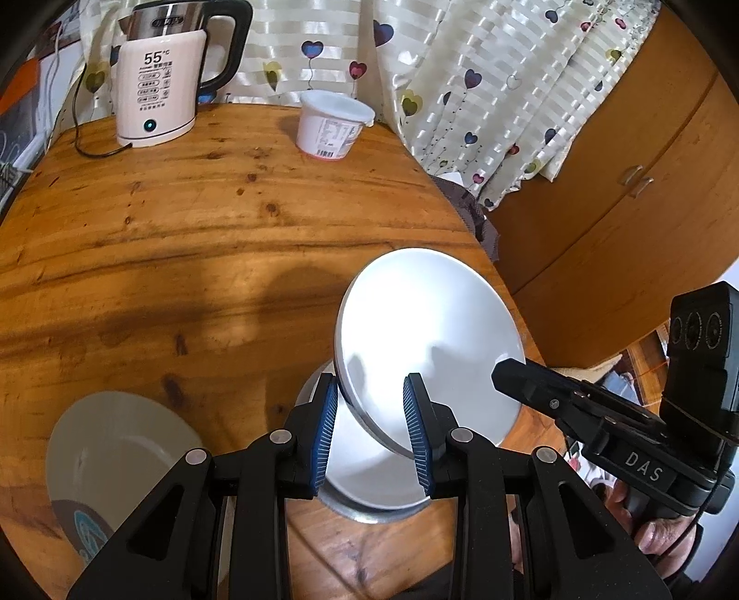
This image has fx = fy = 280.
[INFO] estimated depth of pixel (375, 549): 6.6 inches
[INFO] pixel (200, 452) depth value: 2.6 inches
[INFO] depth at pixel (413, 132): 25.9 inches
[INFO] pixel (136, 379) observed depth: 6.4 inches
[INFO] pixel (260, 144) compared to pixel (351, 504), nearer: pixel (351, 504)
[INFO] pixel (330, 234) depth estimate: 12.5 inches
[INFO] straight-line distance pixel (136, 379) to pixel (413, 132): 31.2 inches
